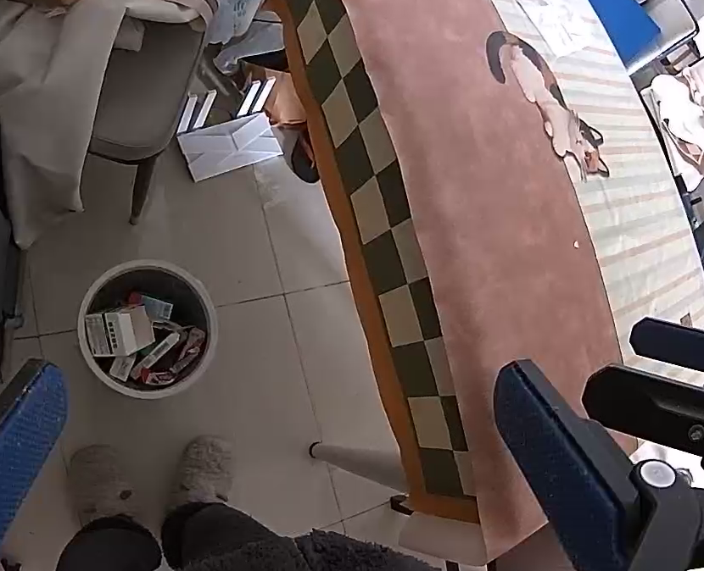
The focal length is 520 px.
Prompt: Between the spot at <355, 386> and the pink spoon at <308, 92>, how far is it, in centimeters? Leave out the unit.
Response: not in view

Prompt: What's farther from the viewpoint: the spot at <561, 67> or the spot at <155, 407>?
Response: spot at <155, 407>

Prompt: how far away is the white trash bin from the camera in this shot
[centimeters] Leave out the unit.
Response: 85.2

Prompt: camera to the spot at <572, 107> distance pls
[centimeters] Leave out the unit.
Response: 79.9

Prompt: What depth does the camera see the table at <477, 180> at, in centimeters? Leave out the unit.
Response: 64.0

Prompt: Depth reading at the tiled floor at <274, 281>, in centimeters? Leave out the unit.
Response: 125.0

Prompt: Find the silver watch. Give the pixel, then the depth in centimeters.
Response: can't see any silver watch

